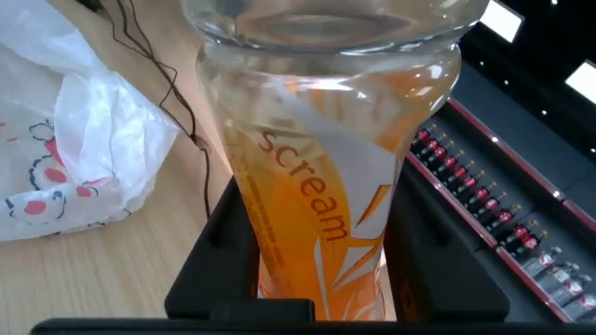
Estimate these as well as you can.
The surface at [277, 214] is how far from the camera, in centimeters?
7.8 centimeters

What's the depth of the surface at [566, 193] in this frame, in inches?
66.0 inches

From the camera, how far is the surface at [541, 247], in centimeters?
166.0 centimeters

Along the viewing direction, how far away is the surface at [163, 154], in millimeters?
321 millimeters

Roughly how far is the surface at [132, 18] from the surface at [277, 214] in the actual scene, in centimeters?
86.0 centimeters

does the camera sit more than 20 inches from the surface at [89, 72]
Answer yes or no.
No

